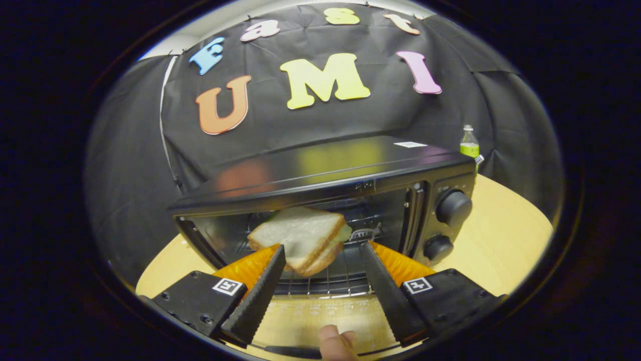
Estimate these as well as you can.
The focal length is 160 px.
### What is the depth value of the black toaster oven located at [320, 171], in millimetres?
About 124 millimetres.

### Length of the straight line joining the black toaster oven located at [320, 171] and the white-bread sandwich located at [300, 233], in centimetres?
Roughly 9.0 centimetres in a straight line.

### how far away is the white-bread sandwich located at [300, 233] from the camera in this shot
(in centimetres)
About 17.1 centimetres from the camera.

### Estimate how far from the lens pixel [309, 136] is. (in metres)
Roughly 0.583 metres from the viewpoint.

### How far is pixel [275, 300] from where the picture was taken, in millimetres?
165 millimetres or so.

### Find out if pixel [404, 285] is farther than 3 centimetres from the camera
yep

